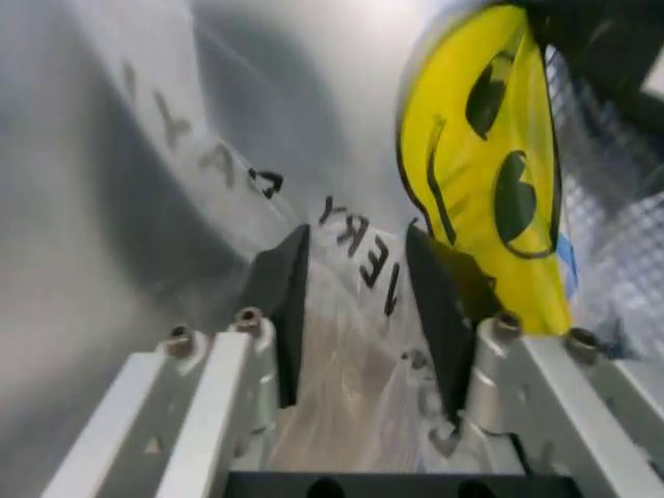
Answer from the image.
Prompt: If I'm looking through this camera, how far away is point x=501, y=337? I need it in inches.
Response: 3 in.

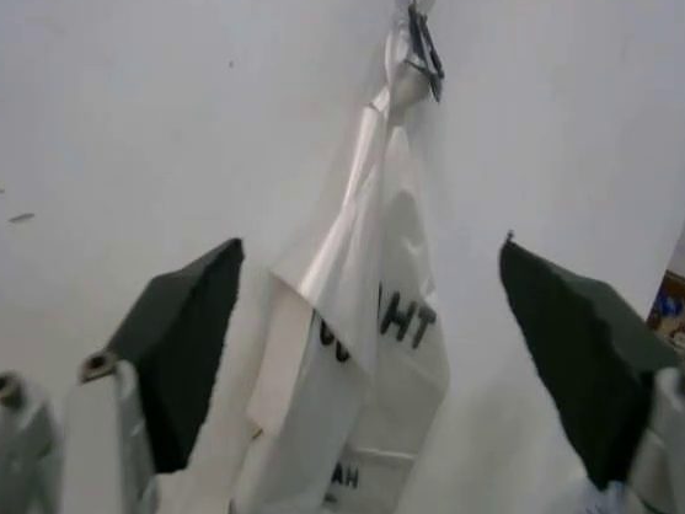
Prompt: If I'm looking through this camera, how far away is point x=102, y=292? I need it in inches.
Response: 11 in.

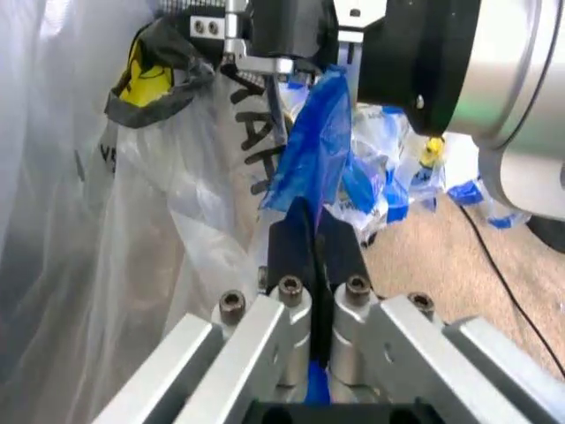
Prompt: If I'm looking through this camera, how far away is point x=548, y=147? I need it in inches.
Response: 6 in.

